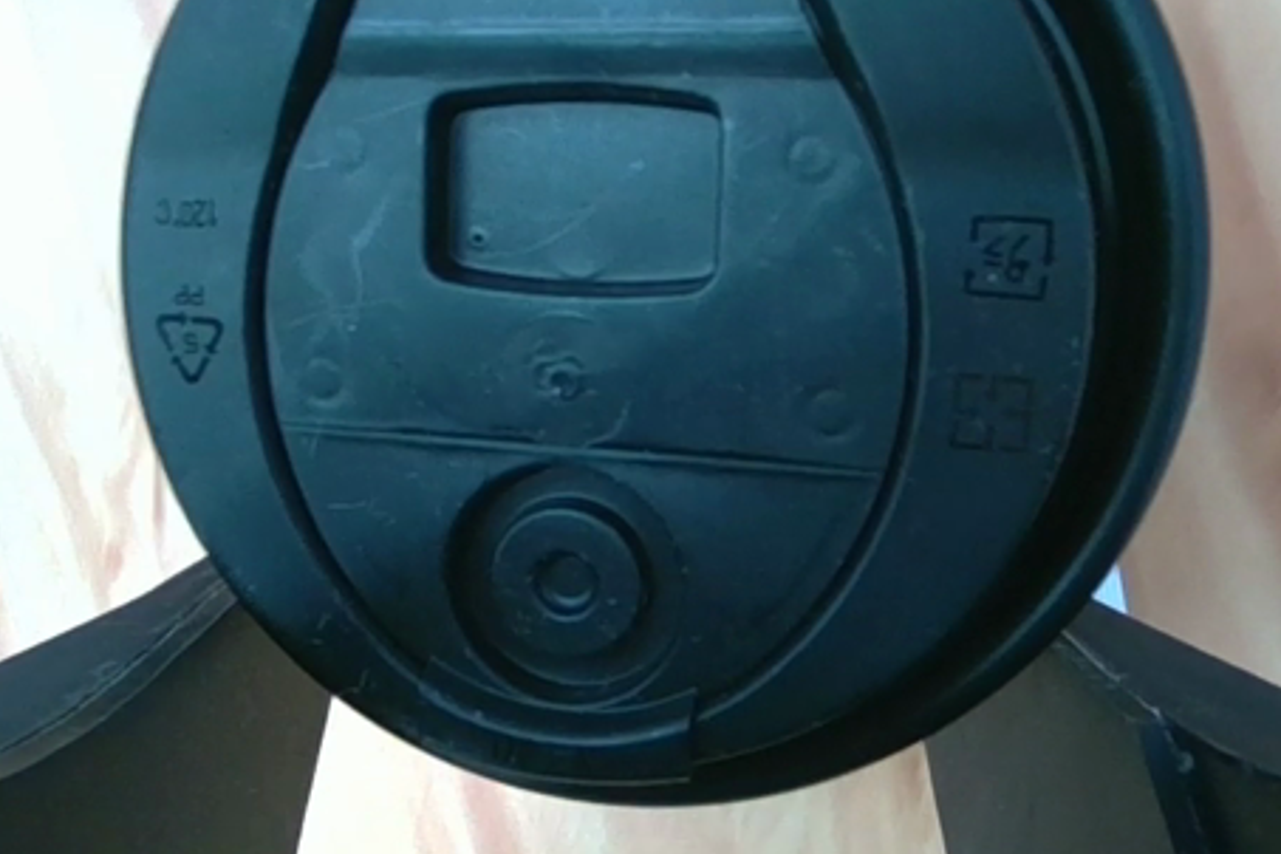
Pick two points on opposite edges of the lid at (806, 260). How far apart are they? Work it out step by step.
Real size: about 8.1 cm
Endpoints: (125, 276), (1202, 252)
Size in pixels = sqrt((1202 - 125)^2 + (276 - 252)^2) = 1077 px
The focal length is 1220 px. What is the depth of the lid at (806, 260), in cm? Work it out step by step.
Distance = focal length * real size / size in pixels = 1220 * 8.1 / 1077 = 9.2 cm
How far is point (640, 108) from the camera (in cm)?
8.6
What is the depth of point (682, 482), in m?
0.090
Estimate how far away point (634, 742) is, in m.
0.095
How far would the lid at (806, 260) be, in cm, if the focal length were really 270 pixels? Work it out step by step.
Distance = focal length * real size / size in pixels = 270 * 8.1 / 1077 = 2.0 cm
